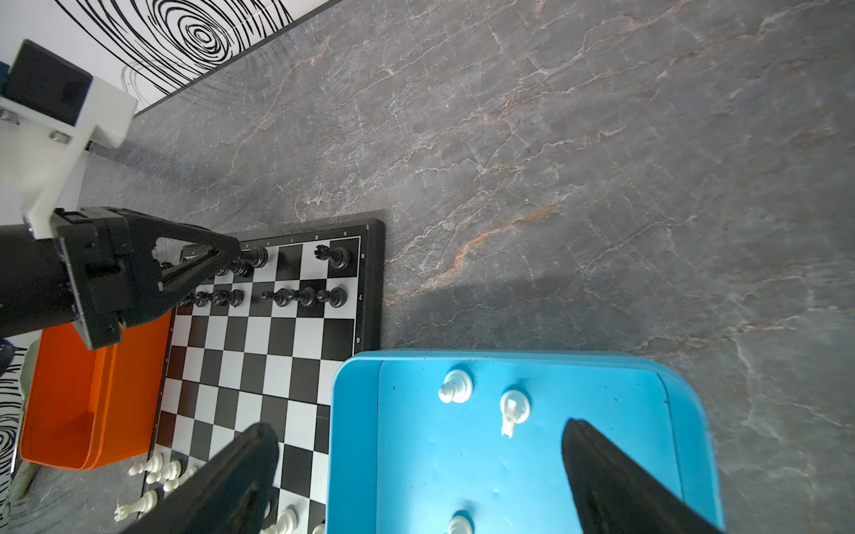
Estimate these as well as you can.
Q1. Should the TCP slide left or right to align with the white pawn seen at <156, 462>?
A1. Hmm, left.

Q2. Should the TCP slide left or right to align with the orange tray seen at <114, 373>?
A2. Hmm, left.

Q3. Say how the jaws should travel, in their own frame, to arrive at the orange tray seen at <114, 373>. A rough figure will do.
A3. It's 318 mm to the left, 149 mm down and 175 mm forward.

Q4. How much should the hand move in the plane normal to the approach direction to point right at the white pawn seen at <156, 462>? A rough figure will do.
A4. The sideways and vertical offset from the gripper's axis to the white pawn seen at <156, 462> is 267 mm to the left and 219 mm down.

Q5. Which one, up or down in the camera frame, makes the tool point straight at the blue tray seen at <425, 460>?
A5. Down, in its own frame.

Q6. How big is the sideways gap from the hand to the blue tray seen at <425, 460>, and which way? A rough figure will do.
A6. Probably 7 mm to the right.

